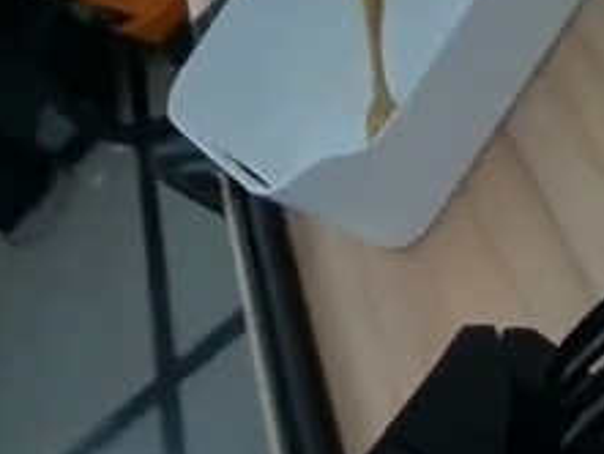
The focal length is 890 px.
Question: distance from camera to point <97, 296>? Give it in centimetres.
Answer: approximately 240.7 cm

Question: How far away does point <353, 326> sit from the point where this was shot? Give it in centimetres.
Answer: approximately 41.1 cm

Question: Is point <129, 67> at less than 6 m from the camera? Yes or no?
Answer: yes

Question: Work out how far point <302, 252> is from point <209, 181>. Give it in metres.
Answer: approximately 0.098 m

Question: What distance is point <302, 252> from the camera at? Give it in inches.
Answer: approximately 18.2 in

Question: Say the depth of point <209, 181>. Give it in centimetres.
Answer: approximately 53.3 cm

